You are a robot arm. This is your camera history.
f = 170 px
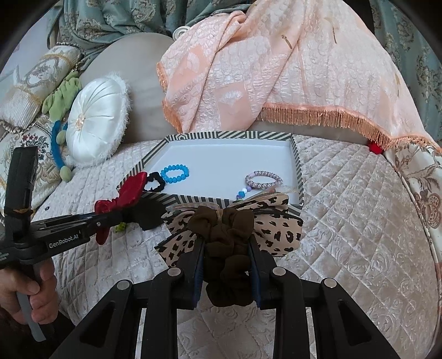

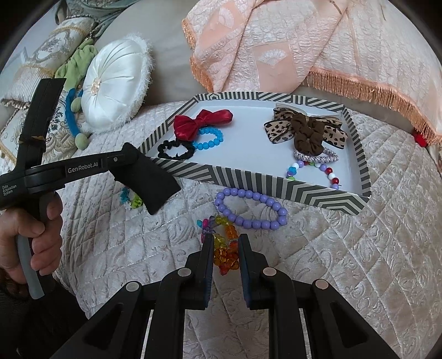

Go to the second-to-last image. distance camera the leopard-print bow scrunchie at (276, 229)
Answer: 12.3 cm
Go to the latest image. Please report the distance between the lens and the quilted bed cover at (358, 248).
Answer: 12.7 cm
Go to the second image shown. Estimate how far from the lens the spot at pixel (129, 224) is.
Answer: 20.3 cm
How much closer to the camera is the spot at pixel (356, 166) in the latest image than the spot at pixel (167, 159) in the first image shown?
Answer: 23.3 cm
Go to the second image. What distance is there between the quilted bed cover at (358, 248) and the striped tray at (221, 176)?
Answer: 17.4 cm
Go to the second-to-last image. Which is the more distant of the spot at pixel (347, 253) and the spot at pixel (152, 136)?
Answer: the spot at pixel (152, 136)
